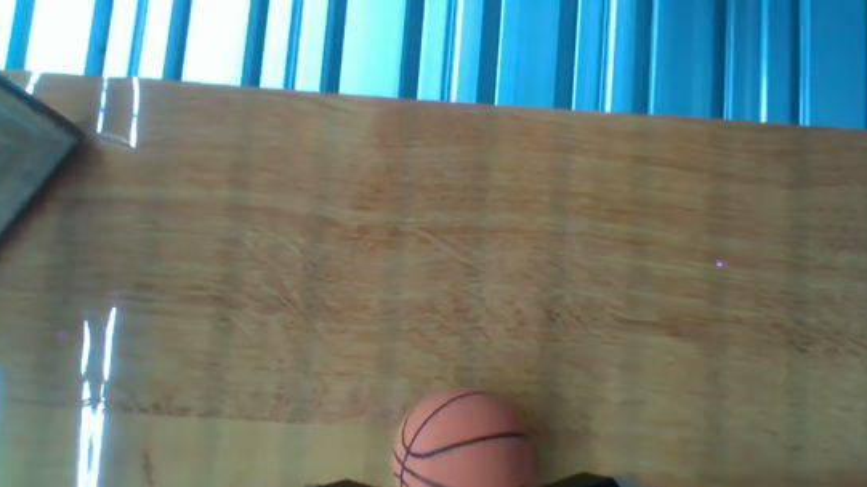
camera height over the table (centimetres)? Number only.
35
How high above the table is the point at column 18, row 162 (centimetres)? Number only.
2
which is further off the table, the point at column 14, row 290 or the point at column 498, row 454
point at column 498, row 454
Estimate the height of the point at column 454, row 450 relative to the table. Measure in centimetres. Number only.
6
